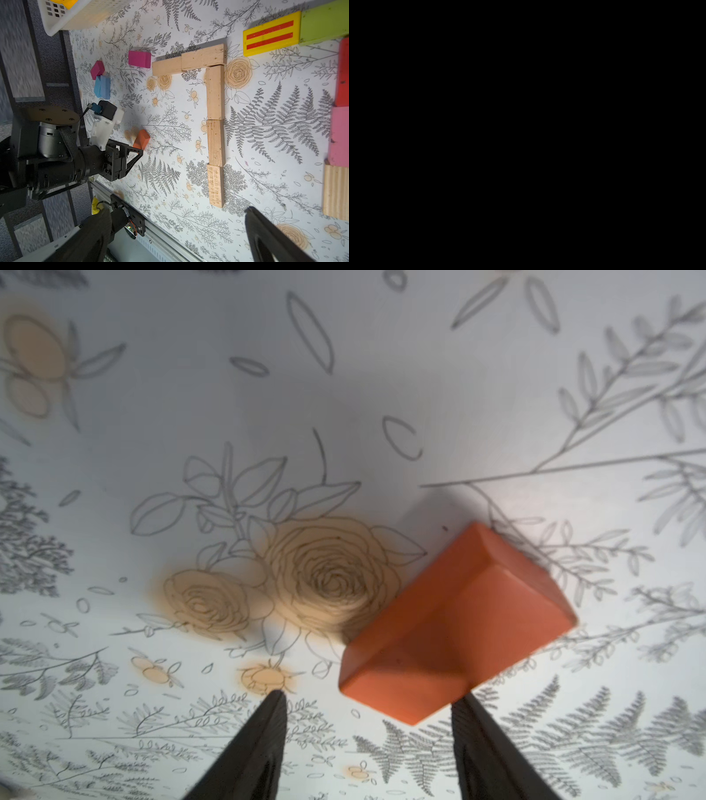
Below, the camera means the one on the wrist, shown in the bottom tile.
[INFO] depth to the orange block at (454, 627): 7 centimeters.
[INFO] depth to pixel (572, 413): 6 centimeters.
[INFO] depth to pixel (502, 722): 12 centimeters.
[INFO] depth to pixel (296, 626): 10 centimeters.
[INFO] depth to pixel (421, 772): 15 centimeters.
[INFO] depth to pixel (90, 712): 15 centimeters.
